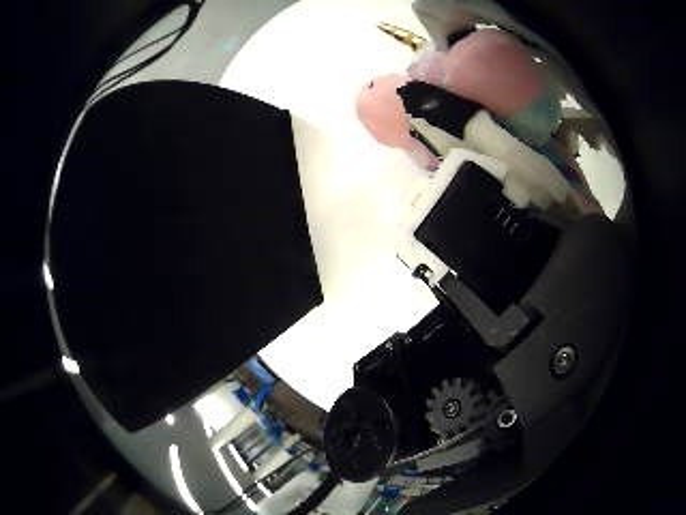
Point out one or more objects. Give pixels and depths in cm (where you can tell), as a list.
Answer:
- black container (172, 247)
- plush toy (483, 82)
- white table (344, 215): 16.9 cm

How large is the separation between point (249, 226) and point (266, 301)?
7.0 cm

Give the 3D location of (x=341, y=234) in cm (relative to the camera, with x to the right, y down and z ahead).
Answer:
(0.2, -2.0, 17.6)

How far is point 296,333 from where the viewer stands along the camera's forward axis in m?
0.282

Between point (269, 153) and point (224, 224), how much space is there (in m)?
0.090

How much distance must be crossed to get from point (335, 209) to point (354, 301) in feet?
0.365

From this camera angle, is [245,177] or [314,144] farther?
[314,144]

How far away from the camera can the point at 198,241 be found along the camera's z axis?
9.1 cm

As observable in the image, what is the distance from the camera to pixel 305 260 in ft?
0.610

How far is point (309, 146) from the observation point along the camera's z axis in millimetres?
167

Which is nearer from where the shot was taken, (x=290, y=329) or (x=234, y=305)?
(x=234, y=305)

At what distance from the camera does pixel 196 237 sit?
3.51 inches

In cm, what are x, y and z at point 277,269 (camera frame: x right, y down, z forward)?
(-6.2, 1.6, 15.2)

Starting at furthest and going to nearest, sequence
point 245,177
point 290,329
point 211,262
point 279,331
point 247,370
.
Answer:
point 247,370 → point 290,329 → point 279,331 → point 245,177 → point 211,262

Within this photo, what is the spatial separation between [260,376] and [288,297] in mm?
2263

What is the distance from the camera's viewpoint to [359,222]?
16.2cm

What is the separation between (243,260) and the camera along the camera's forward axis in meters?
0.122

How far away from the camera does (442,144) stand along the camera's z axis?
0.086m
